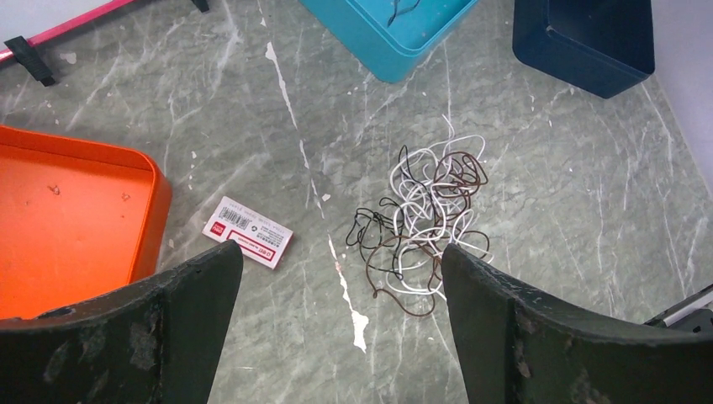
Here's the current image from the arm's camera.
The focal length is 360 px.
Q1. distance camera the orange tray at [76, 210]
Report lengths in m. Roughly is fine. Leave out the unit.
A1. 0.29

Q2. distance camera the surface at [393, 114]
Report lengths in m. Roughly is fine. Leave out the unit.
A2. 0.41

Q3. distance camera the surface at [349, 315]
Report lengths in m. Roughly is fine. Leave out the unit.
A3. 0.34

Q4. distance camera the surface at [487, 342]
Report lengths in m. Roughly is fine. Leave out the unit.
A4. 0.10

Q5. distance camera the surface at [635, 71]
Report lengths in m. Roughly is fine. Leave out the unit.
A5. 0.47

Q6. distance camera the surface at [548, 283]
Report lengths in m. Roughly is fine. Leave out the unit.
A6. 0.42

